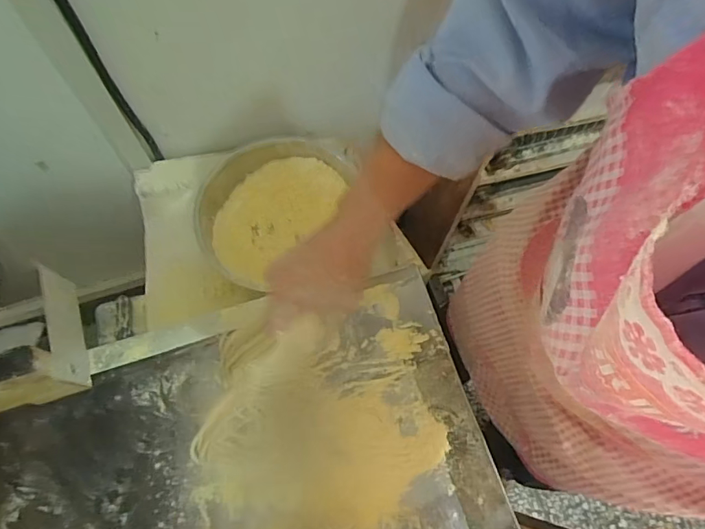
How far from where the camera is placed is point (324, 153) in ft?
2.360

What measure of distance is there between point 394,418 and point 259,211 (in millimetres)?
385

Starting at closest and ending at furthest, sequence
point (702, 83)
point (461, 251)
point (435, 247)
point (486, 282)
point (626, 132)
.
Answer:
point (702, 83) → point (626, 132) → point (486, 282) → point (435, 247) → point (461, 251)

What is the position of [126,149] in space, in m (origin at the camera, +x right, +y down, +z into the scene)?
(-0.338, -0.172, 0.692)

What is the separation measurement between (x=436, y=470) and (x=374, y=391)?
127 millimetres

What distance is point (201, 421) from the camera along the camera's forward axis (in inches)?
24.24

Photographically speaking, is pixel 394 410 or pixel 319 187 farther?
pixel 319 187

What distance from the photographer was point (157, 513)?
57.5cm

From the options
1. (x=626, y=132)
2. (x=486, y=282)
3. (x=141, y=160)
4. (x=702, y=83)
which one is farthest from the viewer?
(x=141, y=160)

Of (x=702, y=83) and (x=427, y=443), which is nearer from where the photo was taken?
(x=702, y=83)

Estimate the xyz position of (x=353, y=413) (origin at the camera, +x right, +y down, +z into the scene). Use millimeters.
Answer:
(1, 200, 621)

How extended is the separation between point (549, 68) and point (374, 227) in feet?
0.511

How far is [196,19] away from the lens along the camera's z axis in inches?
23.62

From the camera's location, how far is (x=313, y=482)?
591mm

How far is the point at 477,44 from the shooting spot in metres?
0.297

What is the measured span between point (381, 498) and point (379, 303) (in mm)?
255

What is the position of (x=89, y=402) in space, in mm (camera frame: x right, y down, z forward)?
(-346, 181, 610)

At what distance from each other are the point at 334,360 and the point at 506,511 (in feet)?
0.923

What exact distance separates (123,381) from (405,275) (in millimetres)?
410

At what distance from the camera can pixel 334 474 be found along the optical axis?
1.954 feet

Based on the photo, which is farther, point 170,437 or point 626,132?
point 170,437

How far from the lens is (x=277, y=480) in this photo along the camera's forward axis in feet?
1.933

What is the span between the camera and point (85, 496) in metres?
0.582
